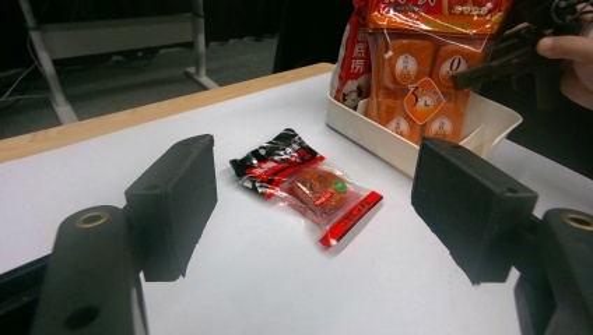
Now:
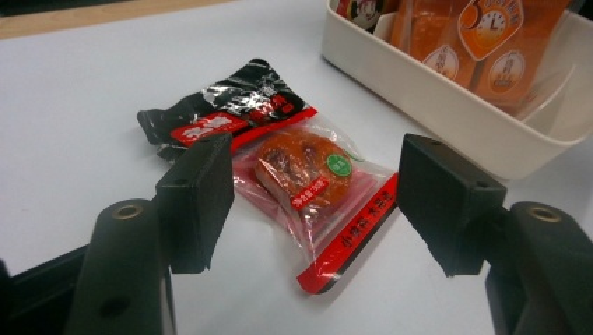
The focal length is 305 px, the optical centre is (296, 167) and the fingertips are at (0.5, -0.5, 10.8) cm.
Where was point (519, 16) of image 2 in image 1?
[441, 97]
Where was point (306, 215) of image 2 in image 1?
[322, 211]
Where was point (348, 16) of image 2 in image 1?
[341, 100]
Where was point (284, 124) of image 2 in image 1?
[306, 165]
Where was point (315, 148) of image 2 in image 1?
[325, 177]
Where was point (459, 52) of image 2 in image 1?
[408, 120]
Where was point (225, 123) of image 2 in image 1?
[273, 165]
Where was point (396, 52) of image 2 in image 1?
[369, 121]
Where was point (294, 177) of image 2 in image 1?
[314, 192]
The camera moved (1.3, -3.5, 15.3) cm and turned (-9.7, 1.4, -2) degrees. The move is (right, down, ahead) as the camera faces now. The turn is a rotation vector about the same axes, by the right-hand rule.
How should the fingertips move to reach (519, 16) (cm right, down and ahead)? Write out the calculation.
Match in image 1: (441, 97)
Lens distortion: small
Corrected for the turn = (441, 97) rotated by (9.7, -1.4, 2) degrees = (443, 46)
Parallax in x = 443 - 519 = -76 px
Pixels from centre = 443 - 296 = 147 px
Depth = (focal length * move right - pixels from centre * move ahead) / parallax = (305 * 1.3 - 147 * 15.3) / (-76) = (396.5 - 2249.1) / (-76) = -1852.6 / (-76) = 24.4 cm
Right of the camera ≈ 18.1 cm
Down from the camera ≈ -12.4 cm
From the fingertips = (right, down, depth) - fingertips = (18.1, -12.4, 24.4) - (0.5, -0.5, 10.8) = (17.6, -11.9, 13.6) cm
Would closing now pinch that exact spot? no
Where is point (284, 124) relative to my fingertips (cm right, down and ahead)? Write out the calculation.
Match in image 1: (306, 165)
Lens distortion: small
Corrected for the turn = (306, 165) rotated by (9.7, -1.4, 2) degrees = (300, 113)
Parallax in x = 300 - 284 = 16 px
Pixels from centre = 300 - 296 = 4 px
Depth = (focal length * move right - pixels from centre * move ahead) / parallax = (305 * 1.3 - 4 * 15.3) / 16 = (396.5 - 61.2) / 16 = 335.3 / 16 = 21.0 cm
Right of the camera = (x - centre x) * depth / focal length = (284 - 296) * 21.0 / 305 = -0.8 cm
Down from the camera = (y - centre y) * depth / focal length = (124 - 167) * 21.0 / 305 = -3.0 cm
From the fingertips = (right, down, depth) - fingertips = (-0.8, -3.0, 21.0) - (0.5, -0.5, 10.8) = (-1.3, -2.5, 10.2) cm
Would closing now pinch that exact spot? no
